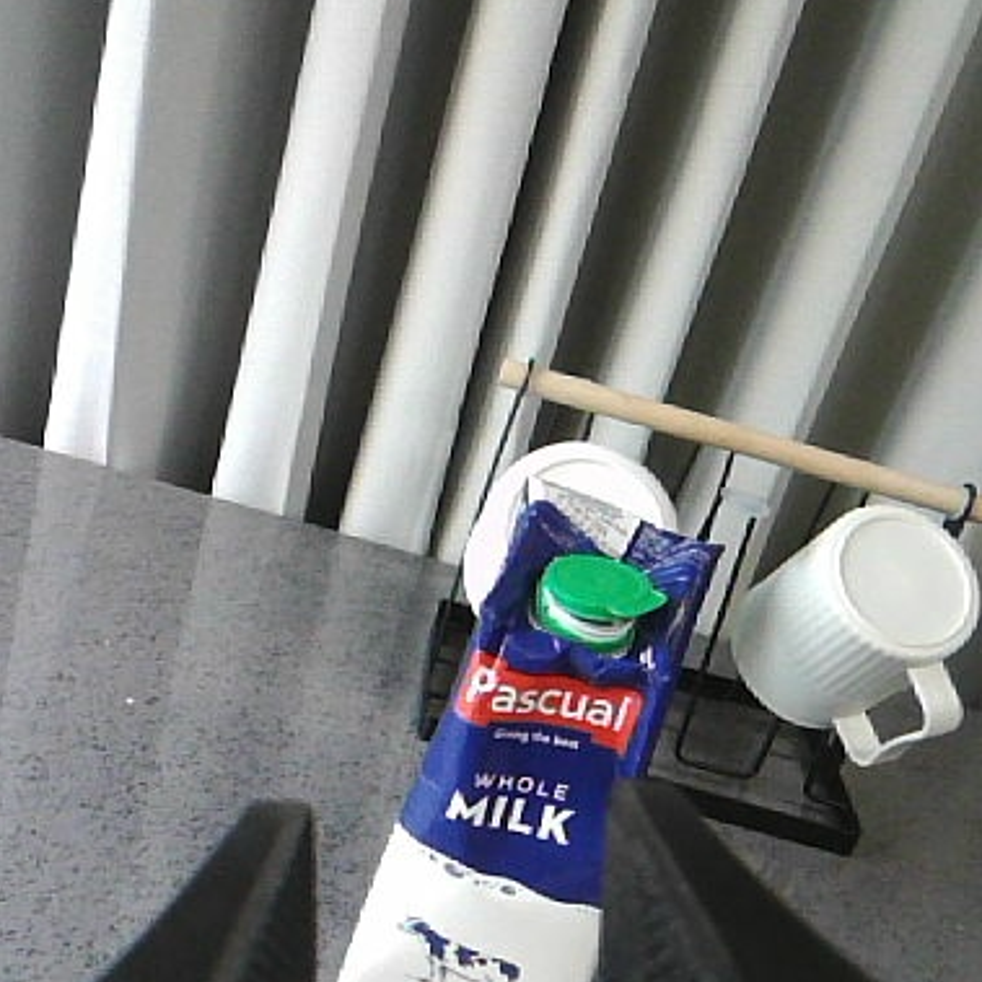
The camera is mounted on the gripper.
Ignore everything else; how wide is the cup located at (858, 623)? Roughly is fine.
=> Approx. 12cm.
